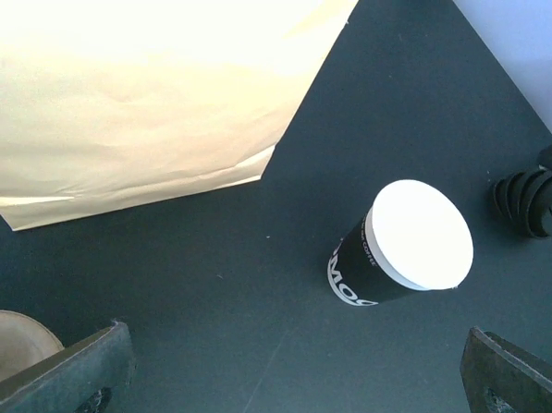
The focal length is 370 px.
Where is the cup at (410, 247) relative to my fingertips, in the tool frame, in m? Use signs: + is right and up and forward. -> [0.078, -0.055, 0.155]
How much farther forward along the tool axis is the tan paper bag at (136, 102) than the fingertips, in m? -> 0.122
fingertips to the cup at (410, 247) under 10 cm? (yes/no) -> no
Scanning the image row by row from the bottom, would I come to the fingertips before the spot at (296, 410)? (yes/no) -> no
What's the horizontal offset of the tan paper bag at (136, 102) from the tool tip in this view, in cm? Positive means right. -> -8.5
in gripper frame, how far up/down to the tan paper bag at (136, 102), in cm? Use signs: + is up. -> 4.8
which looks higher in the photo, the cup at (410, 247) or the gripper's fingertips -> the cup at (410, 247)
